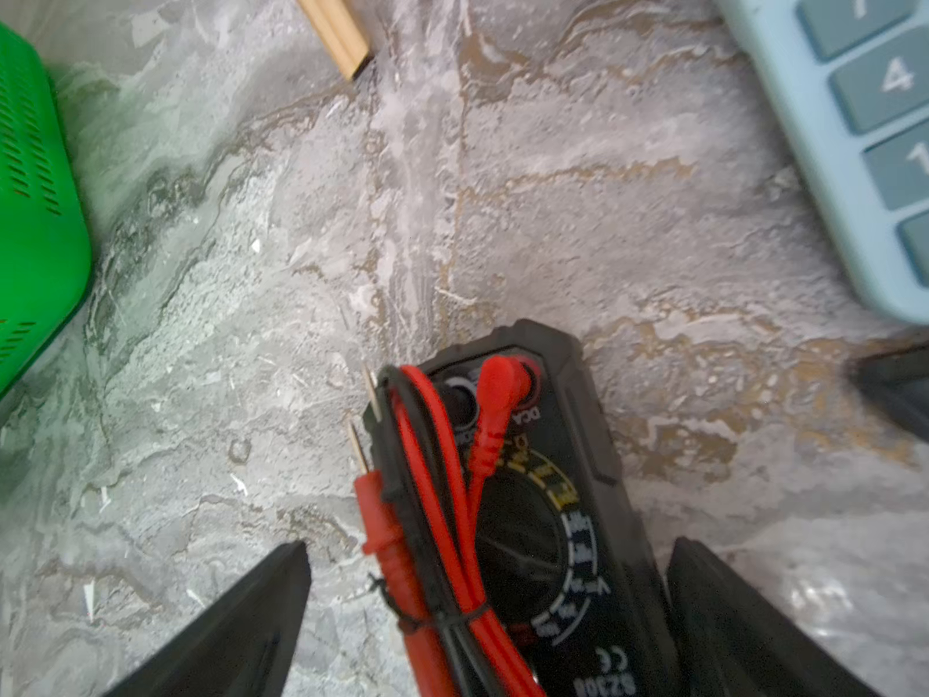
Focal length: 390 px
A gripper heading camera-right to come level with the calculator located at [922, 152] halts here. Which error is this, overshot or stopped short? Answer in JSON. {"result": "stopped short"}
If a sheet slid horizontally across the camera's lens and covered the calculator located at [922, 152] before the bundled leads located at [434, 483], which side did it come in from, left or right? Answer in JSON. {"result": "right"}
